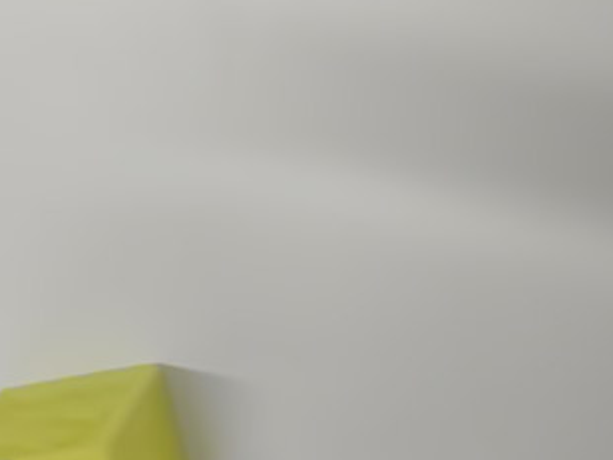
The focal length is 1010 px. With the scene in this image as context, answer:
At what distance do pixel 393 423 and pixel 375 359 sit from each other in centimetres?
2.4

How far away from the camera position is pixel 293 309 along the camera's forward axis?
0.326 metres

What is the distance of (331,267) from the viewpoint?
1.051 ft

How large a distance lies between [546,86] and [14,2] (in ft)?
0.518

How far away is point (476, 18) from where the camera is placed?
0.962ft

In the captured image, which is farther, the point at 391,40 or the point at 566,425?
the point at 566,425

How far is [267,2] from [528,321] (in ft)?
0.419

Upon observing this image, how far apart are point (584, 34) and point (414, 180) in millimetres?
67

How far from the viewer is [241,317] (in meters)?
0.329

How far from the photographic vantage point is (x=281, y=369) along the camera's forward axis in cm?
33.3

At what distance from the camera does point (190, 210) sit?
1.050 feet

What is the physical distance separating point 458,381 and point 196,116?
11.9 centimetres

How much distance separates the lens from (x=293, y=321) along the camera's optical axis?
1.073 feet

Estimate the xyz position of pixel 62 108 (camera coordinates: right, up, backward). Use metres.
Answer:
(-0.073, 0.037, -0.316)

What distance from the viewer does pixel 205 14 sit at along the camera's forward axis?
11.91 inches

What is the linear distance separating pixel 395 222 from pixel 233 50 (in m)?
0.071

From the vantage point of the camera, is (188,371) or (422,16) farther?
(188,371)

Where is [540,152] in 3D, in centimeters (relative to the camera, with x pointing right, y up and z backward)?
(7.1, 2.4, -30.2)

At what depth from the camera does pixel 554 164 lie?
303mm

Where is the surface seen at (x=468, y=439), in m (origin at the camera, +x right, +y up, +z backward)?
(0.054, -0.070, -0.332)
